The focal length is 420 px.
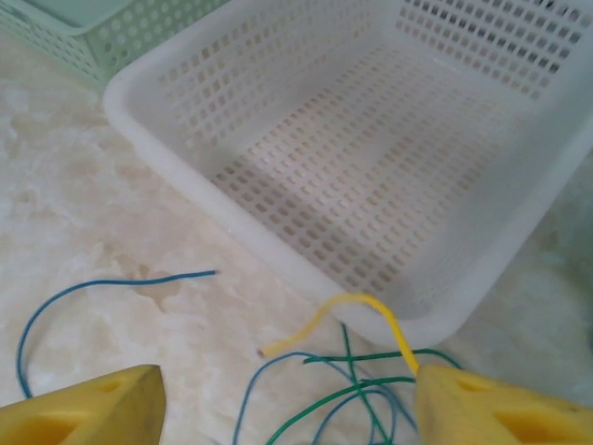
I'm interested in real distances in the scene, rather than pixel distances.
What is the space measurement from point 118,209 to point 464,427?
1.100ft

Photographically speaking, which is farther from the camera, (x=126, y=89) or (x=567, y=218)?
(x=567, y=218)

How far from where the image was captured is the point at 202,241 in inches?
13.26

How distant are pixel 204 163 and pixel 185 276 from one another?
4.08 inches

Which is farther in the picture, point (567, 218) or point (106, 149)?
point (106, 149)

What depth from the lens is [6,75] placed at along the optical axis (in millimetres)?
433

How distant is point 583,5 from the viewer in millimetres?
340

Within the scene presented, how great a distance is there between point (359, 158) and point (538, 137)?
149mm

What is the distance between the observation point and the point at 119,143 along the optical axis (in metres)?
0.388

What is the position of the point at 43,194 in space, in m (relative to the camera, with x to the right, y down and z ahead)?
(-0.218, -0.025, 0.357)

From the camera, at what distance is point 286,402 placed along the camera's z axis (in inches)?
10.89

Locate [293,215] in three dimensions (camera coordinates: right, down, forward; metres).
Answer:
(-0.002, -0.006, 0.344)

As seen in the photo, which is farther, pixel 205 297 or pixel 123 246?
pixel 123 246

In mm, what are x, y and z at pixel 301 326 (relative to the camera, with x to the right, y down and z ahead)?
(3, 74, 303)

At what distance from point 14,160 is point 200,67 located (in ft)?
0.674

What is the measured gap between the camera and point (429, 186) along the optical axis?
360 millimetres

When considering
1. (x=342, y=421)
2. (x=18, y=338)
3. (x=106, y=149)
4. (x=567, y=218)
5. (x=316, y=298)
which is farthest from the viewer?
(x=106, y=149)

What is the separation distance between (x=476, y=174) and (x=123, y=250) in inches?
11.88

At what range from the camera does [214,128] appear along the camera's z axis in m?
0.355

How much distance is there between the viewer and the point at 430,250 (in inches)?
12.91

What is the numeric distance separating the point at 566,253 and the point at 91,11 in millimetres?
549

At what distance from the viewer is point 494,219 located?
0.258 meters

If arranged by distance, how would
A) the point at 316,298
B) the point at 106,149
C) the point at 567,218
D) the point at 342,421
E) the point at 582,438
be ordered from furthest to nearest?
the point at 106,149, the point at 567,218, the point at 342,421, the point at 316,298, the point at 582,438
